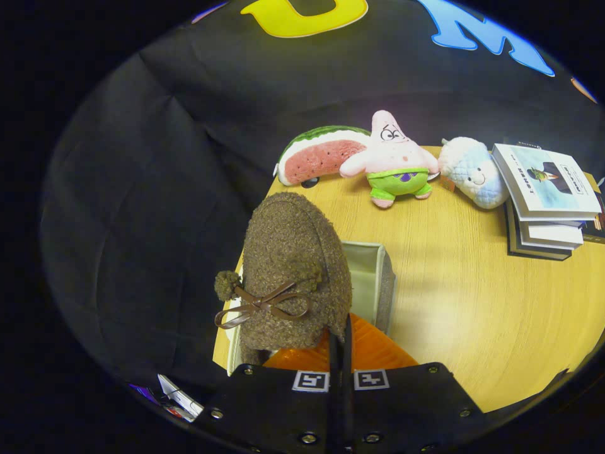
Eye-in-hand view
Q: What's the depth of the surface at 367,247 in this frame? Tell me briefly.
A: Measured from the camera, the surface at 367,247 is 232 mm away.
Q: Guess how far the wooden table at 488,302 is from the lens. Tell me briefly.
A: Along the camera's viewing axis, the wooden table at 488,302 is 233 mm out.
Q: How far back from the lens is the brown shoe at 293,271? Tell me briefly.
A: The brown shoe at 293,271 sits 122 mm from the camera.
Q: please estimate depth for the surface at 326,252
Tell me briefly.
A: In this image, the depth of the surface at 326,252 is roughly 129 mm.
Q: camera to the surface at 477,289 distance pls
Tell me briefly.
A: The camera sees the surface at 477,289 at a depth of 258 mm.
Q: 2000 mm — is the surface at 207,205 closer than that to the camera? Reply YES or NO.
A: YES
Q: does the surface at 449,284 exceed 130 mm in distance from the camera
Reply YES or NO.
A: YES
